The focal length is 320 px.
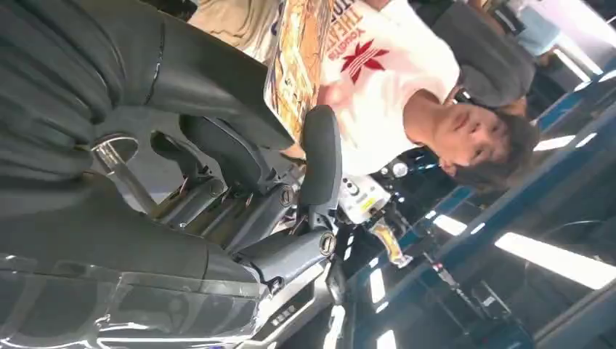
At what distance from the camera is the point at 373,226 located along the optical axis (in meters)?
2.005

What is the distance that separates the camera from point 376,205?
2034 mm
